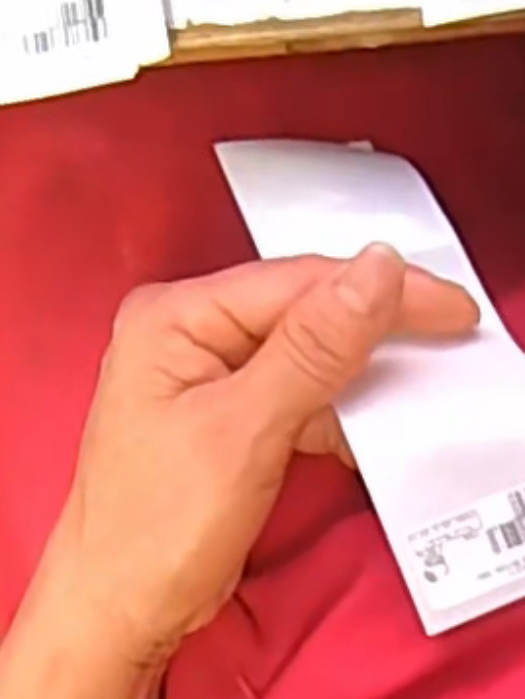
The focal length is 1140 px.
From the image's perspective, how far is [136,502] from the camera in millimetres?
279

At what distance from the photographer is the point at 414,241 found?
31.3cm

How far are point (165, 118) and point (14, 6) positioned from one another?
0.292 feet

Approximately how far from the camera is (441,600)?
0.892 ft

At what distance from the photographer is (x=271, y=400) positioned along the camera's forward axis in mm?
273

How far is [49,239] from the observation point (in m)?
0.37

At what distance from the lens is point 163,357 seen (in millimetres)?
287

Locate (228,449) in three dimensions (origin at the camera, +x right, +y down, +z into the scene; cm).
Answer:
(-0.8, 2.3, 27.2)

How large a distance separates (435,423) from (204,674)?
0.345 feet

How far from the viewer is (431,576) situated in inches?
10.74

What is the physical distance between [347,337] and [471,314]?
0.04m

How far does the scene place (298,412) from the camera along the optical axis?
274mm

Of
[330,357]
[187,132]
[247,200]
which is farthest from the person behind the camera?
[187,132]

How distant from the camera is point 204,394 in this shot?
10.99 inches

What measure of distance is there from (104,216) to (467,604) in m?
0.17

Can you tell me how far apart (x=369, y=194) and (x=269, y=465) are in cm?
9.0

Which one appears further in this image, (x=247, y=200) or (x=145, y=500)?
(x=247, y=200)

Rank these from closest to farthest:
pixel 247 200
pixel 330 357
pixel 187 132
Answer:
1. pixel 330 357
2. pixel 247 200
3. pixel 187 132

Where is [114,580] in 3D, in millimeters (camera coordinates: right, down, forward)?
(-36, 55, 280)

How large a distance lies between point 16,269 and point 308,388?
0.477 ft

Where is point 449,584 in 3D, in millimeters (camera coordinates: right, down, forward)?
(43, 54, 272)
